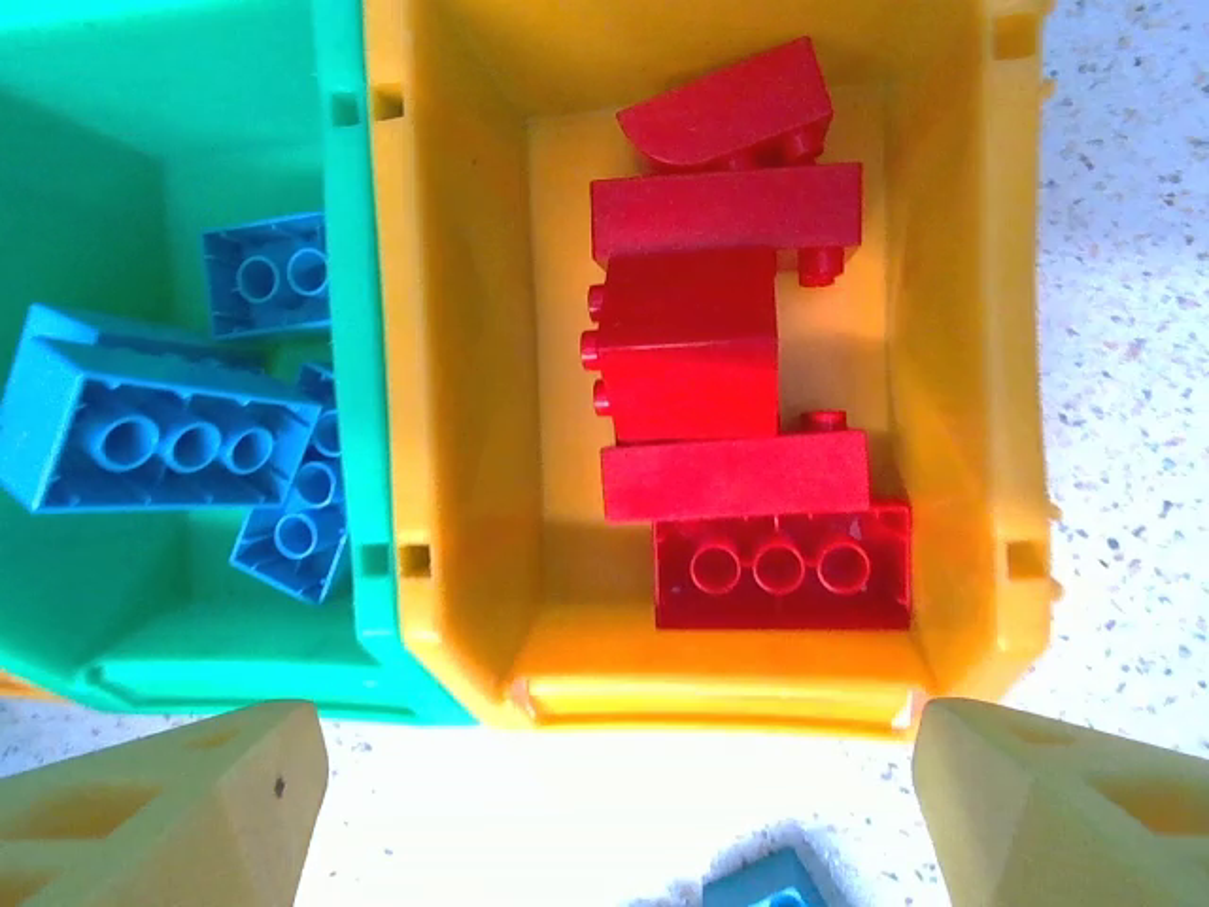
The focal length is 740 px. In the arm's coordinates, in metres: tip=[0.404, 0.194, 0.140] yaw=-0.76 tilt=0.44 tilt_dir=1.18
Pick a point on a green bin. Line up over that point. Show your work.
Green bin: at (191, 97)
Going straight down, the gripper lands at: (682, 574)
Gap right in the image ≈ -0.125 m
Gap up in the image ≈ 0.124 m
Image right, in the arm's axes = (cos(yaw), sin(yaw)) = (cos(-0.76), sin(-0.76)) = (0.725, -0.689)
Image up, in the arm's axes = (-sin(yaw), cos(yaw)) = (0.689, 0.725)
Move = gap right × image right + gap up × image up = -0.125 × (0.725, -0.689) + 0.124 × (0.689, 0.725) = (-0.005, 0.176) m
Target = tip + move = (0.404, 0.194) + (-0.005, 0.176) = (0.399, 0.370) m
Distance to move = √((-0.005)² + 0.176²) = 0.176 m
Lined up before the move (within 0.02 m)? 0.176 ≥ 0.02, so no
